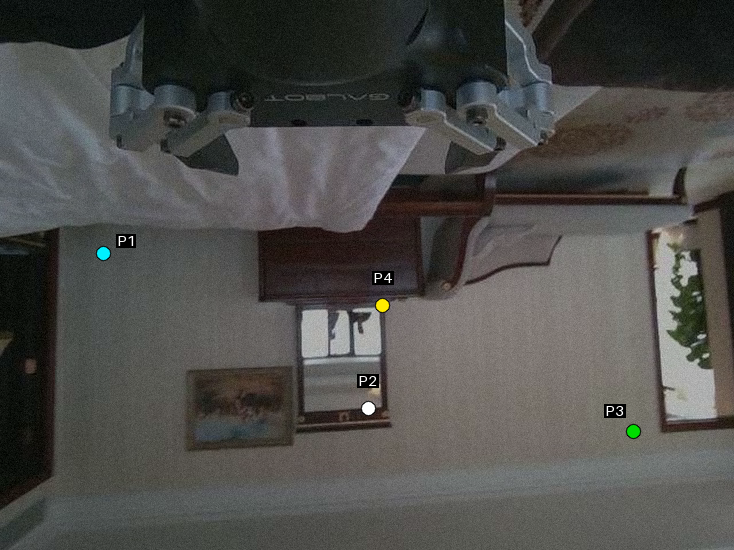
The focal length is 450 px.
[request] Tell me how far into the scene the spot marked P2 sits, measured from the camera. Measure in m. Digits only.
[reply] 3.48
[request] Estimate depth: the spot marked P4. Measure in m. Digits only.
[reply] 3.54
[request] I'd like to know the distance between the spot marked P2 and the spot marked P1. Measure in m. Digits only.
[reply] 2.34
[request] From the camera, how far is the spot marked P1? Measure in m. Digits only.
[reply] 3.41
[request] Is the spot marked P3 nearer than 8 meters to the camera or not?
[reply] Yes.
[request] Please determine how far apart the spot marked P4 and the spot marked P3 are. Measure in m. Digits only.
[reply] 2.34
